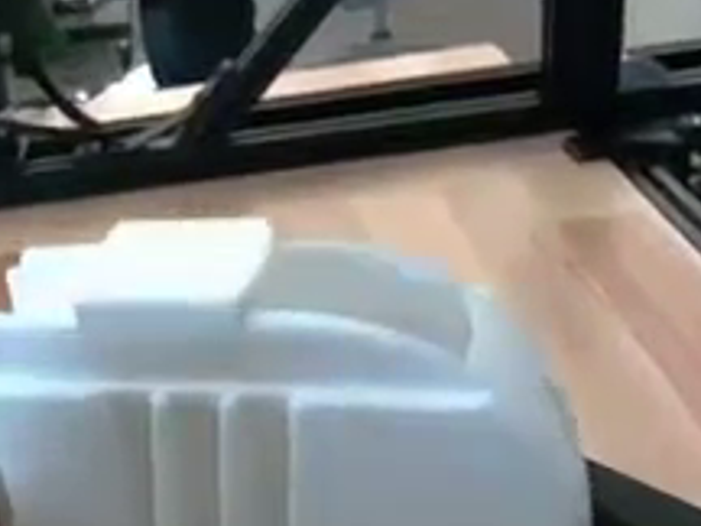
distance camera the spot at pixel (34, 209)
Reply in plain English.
Roughly 62.3 cm.
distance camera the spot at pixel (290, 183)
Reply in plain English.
Roughly 63.6 cm.
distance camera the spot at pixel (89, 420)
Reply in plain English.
Roughly 8.2 cm.
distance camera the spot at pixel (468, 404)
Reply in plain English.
Roughly 8.2 cm.
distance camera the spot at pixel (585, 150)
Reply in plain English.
Roughly 64.4 cm.
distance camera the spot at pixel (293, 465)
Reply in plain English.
Roughly 8.2 cm.
